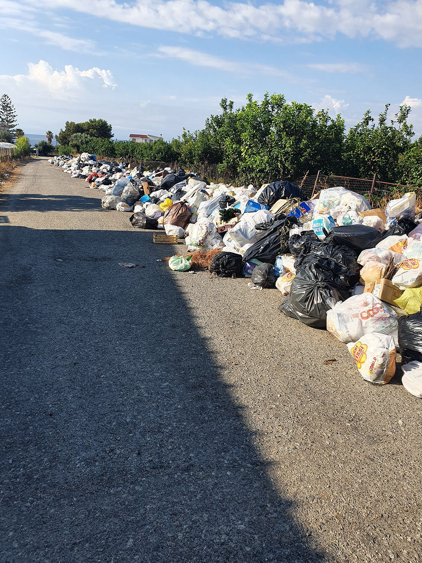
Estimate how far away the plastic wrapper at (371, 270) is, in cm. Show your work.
Endpoints: (360, 271), (384, 271)
Real size ≈ 30.0 cm
Apparent size = 384 - 360 = 24 px
Focal length ≈ 370 px
Distance = focal length * real size / apparent size = 370 * 30.0 / 24 = 462.5 cm
